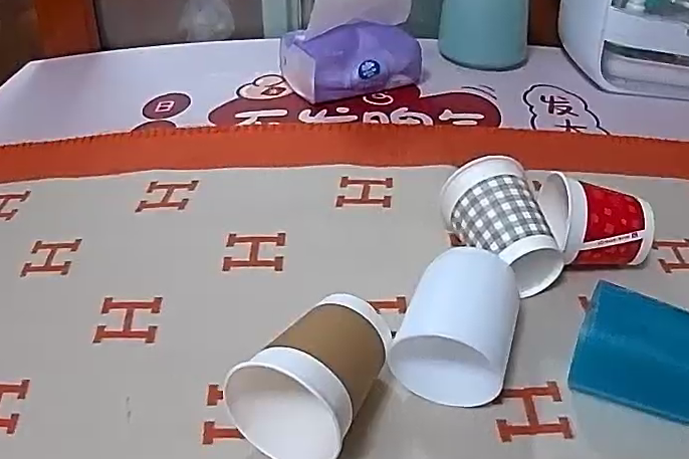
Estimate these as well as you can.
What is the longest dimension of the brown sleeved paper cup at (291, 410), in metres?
I make the brown sleeved paper cup at (291, 410) about 0.100 metres.

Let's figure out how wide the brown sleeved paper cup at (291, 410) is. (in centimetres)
Looks like 5.9 centimetres.

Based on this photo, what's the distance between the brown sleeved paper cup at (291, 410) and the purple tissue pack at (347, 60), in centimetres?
About 43.1 centimetres.

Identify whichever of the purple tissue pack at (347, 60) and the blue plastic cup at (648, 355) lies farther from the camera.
The more distant is the purple tissue pack.

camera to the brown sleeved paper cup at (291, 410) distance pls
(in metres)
That's 0.337 metres.

